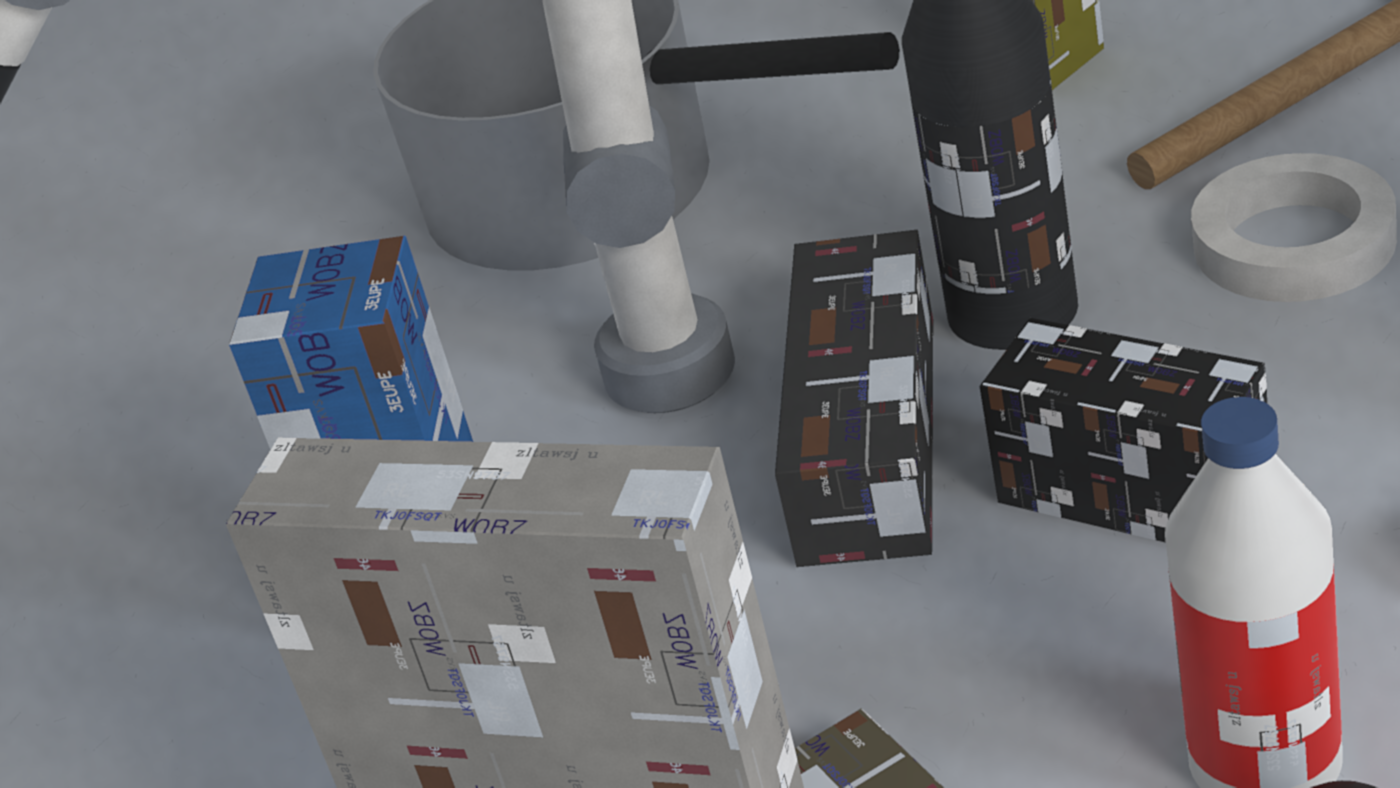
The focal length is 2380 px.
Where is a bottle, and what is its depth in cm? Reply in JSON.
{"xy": [1254, 612], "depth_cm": 98.2}
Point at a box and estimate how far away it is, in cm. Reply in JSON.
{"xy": [1104, 423], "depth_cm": 117.4}
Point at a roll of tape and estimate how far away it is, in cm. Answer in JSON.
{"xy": [1302, 263], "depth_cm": 132.4}
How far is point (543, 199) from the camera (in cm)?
147.8
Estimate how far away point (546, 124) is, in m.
1.445
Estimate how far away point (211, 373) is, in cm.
149.4
